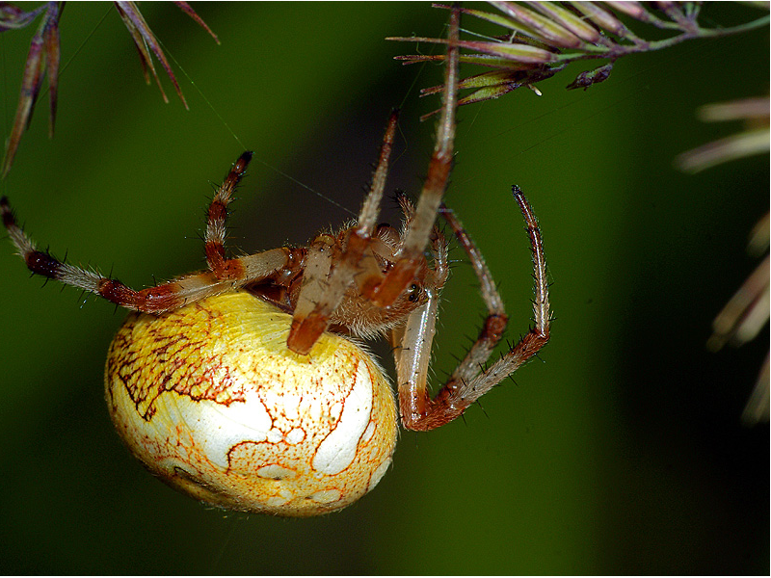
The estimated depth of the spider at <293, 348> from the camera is 3.4 centimeters.
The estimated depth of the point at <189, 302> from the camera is 3.7 centimeters.
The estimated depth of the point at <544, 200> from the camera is 3.6 centimeters.
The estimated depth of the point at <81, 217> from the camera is 3.8 centimeters.
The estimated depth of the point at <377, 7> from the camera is 3.9 centimeters.
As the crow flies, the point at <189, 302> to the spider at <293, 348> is 0.5 centimeters.
